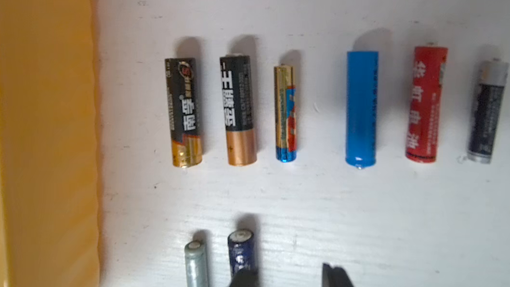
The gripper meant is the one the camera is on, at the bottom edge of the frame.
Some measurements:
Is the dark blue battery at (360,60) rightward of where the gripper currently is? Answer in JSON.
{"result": true}
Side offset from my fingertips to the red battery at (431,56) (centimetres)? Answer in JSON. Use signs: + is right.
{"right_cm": 6.0}
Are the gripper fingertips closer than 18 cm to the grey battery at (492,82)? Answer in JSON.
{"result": true}
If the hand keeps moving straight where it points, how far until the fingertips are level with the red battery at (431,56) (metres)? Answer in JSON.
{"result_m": 0.066}
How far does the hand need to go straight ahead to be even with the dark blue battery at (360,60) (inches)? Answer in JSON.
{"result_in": 2.7}
